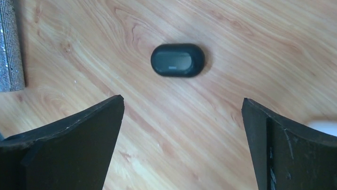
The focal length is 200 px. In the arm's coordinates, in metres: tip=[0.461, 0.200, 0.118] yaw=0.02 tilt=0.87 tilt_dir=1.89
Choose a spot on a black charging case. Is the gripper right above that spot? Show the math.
Black charging case: at (177, 60)
Going straight down, the gripper lands at: (211, 87)
Gap right in the image ≈ -0.033 m
Gap up in the image ≈ 0.032 m
Image right, in the arm's axes = (cos(yaw), sin(yaw)) = (cos(0.02), sin(0.02)) = (1.000, 0.020)
Image up, in the arm's axes = (-sin(yaw), cos(yaw)) = (-0.020, 1.000)
Move = gap right × image right + gap up × image up = -0.033 × (1.000, 0.020) + 0.032 × (-0.020, 1.000) = (-0.034, 0.031) m
Target = tip + move = (0.461, 0.200) + (-0.034, 0.031) = (0.427, 0.231) m
Distance to move = √((-0.034)² + 0.031²) = 0.046 m
Lined up (within 0.02 m)? 0.046 ≥ 0.02, so no
